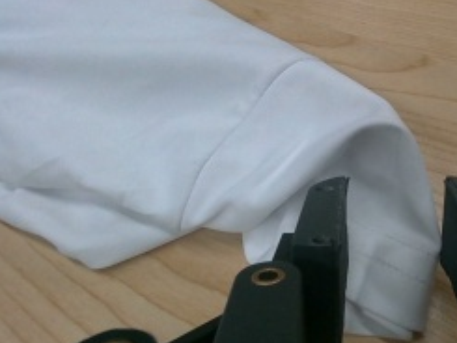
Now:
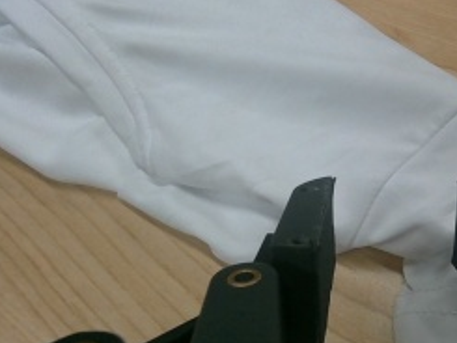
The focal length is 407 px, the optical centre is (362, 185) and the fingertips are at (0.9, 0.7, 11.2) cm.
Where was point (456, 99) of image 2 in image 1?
[272, 65]
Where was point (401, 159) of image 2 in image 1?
[224, 135]
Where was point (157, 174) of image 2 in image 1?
[3, 179]
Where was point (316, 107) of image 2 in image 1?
[145, 94]
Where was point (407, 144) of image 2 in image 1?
[232, 118]
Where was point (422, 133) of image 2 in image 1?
[244, 105]
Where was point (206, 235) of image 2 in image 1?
[49, 234]
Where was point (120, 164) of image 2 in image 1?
out of view
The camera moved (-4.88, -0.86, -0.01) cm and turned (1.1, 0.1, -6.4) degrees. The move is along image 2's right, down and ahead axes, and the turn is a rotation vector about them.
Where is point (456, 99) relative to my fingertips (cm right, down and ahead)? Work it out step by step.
In image 1: (272, 65)
Lens distortion: small
Corrected for the turn = (272, 65) rotated by (-1.1, -0.1, 6.4) degrees = (285, 64)
Disparity in x = 285 - 456 = -171 px
Pixels from centre = 285 - 362 = -77 px
Depth = (focal length × move right - pixels from centre × move ahead) / disparity = (407 × (-4.88) - (-77) × (-0.01)) / (-171) = (-1986.16 - 0.77) / (-171) = -1986.93 / (-171) = 11.6 cm
Right of the camera = (x - centre x) × depth / focal length = (456 - 362) × 11.6 / 407 = 2.7 cm
Down from the camera = (y - centre y) × depth / focal length = (99 - 185) × 11.6 / 407 = -2.5 cm
Offset = (right, down, depth) - fingertips = (2.7, -2.5, 11.6) - (0.9, 0.7, 11.2) = (1.8, -3.2, 0.4) cm
Between the fingers? no
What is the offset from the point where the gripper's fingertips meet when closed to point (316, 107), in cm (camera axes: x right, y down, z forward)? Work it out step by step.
In image 1: (145, 94)
Lens distortion: small
Corrected for the turn = (145, 94) rotated by (-1.1, -0.1, 6.4) degrees = (156, 79)
Disparity in x = 156 - 316 = -160 px
Pixels from centre = 156 - 362 = -206 px
Depth = (focal length × move right - pixels from centre × move ahead) / disparity = (407 × (-4.88) - (-206) × (-0.01)) / (-160) = (-1986.16 - 2.06) / (-160) = -1988.22 / (-160) = 12.4 cm
Right of the camera = (x - centre x) × depth / focal length = (316 - 362) × 12.4 / 407 = -1.4 cm
Down from the camera = (y - centre y) × depth / focal length = (107 - 185) × 12.4 / 407 = -2.4 cm
Offset = (right, down, depth) - fingertips = (-1.4, -2.4, 12.4) - (0.9, 0.7, 11.2) = (-2.3, -3.1, 1.2) cm
Between the fingers? no
